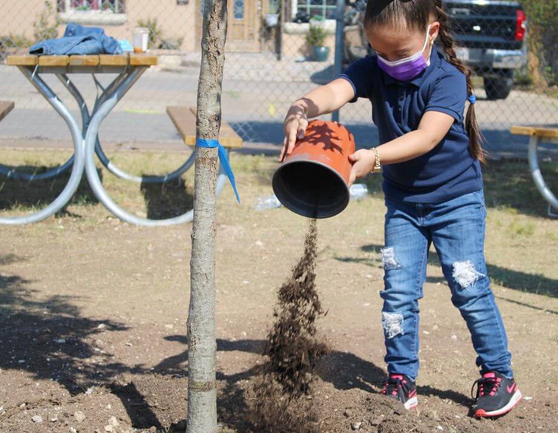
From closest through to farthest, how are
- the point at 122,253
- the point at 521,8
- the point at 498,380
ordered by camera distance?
1. the point at 498,380
2. the point at 122,253
3. the point at 521,8

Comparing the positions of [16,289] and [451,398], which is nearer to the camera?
[451,398]

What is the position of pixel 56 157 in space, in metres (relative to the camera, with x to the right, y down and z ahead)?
(-2.06, -0.55, 7.23)

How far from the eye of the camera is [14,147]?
765cm

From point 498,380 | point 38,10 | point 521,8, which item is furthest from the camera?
point 38,10

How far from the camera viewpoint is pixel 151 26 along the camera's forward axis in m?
19.6

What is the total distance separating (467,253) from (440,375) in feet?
2.36

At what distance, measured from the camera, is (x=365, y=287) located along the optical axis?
4408 millimetres

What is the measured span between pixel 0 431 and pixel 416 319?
151cm

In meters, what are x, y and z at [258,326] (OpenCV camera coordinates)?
(-0.10, 0.53, 3.78)

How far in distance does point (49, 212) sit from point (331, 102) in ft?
10.3

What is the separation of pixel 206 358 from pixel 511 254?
3224 millimetres

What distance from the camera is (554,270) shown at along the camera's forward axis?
481cm

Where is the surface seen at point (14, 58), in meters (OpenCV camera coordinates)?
(-1.70, -1.02, 5.01)

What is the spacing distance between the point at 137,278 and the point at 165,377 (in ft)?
4.80

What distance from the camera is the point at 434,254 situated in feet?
17.0

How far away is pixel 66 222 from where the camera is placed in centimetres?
547

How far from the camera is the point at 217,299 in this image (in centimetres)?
414

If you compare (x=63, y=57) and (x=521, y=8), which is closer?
(x=63, y=57)

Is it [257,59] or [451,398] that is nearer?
[451,398]

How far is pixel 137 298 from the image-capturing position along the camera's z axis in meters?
4.10

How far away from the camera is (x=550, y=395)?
312cm

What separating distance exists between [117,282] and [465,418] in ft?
7.15
